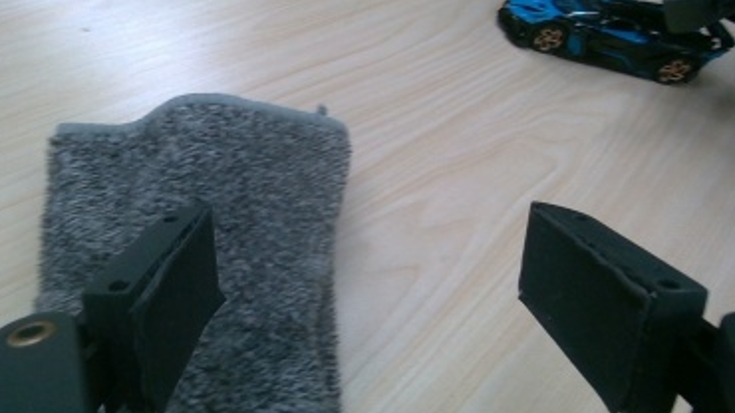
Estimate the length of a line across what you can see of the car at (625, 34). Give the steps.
Physical span ≈ 14.2 cm
Endpoints: (504, 4), (714, 57)
Apparent span = √((714 - 504)² + (57 - 4)²) = 217 px
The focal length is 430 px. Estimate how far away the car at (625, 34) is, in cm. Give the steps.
Distance = focal length × physical span / apparent span = 430 × 14.2 / 217 = 28.1 cm
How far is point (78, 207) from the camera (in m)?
0.160
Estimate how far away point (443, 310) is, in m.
0.175
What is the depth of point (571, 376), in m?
0.165
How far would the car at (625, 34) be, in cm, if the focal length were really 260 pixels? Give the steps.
Distance = focal length × physical span / apparent span = 260 × 14.2 / 217 = 17.0 cm
